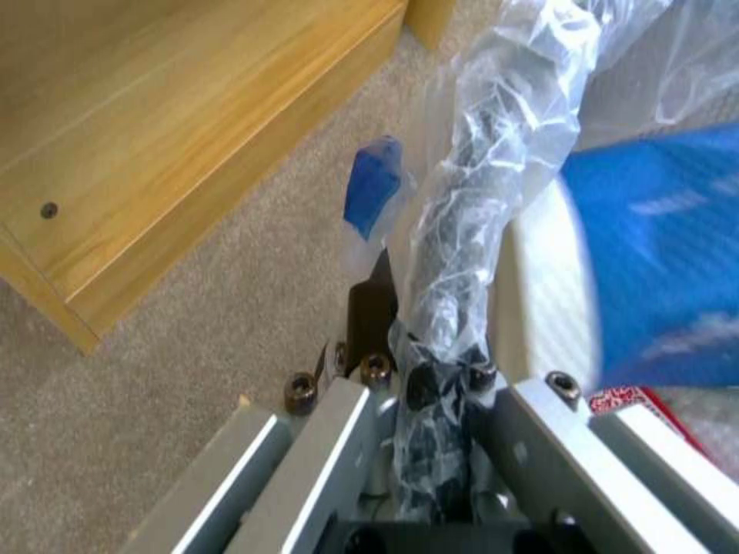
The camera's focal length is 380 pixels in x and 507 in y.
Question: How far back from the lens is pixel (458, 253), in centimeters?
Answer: 10.6 centimeters

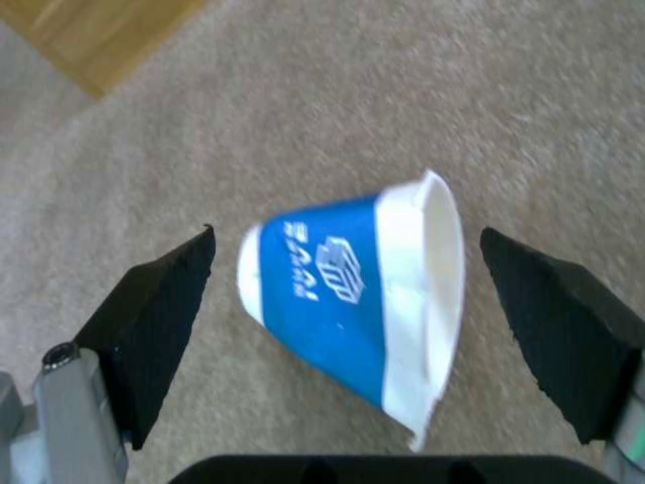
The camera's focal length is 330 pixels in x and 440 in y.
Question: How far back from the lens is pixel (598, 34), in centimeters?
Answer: 22.2 centimeters

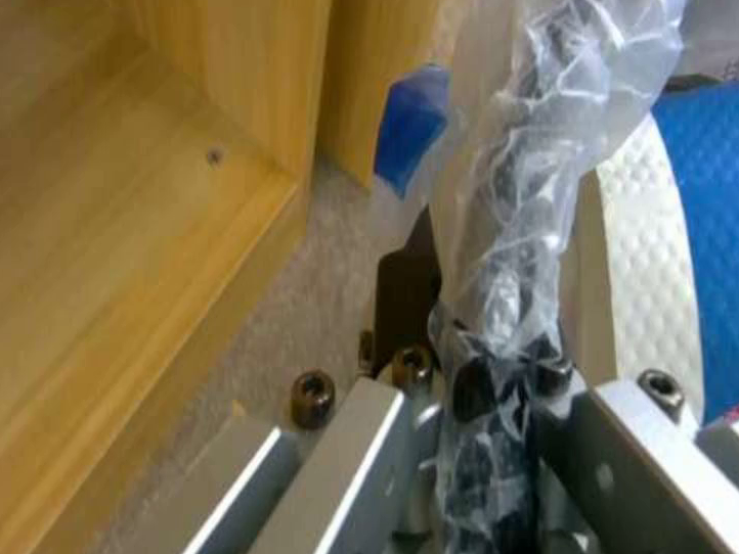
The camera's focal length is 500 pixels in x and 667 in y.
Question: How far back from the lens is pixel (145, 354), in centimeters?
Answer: 39.0 centimeters

